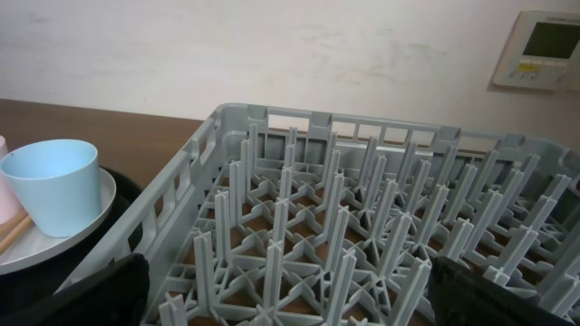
* **L/R of the light blue cup near (50, 185) w.r.t. gripper:** left
* **finger-to-pale round plate near (101, 207) gap:** 12.4 in
* **camera range to the light blue cup near (50, 185):** 10.5 in
